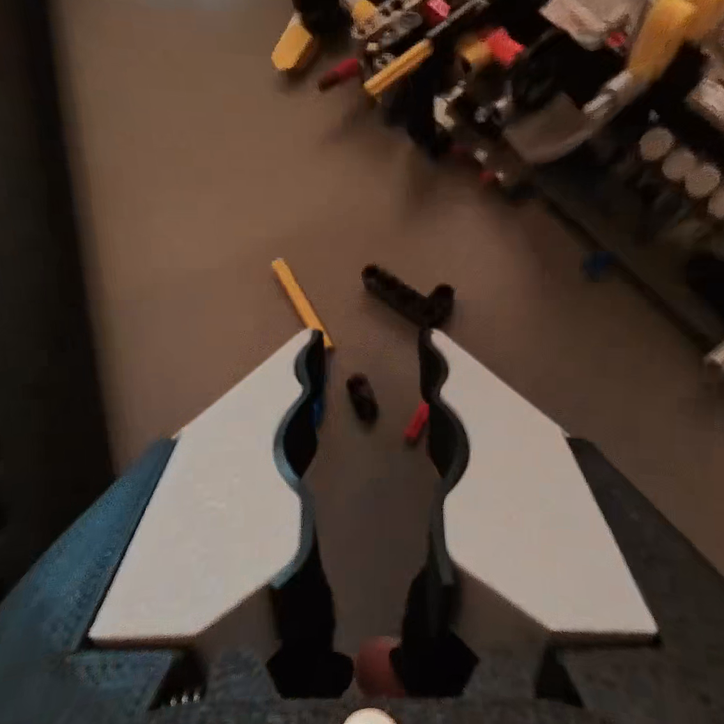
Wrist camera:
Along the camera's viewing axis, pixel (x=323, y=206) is 0.198 meters out.
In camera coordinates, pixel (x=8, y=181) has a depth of 0.196 meters.
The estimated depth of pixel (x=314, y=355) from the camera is 0.125 meters.
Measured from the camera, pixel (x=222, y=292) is 0.192 meters away.
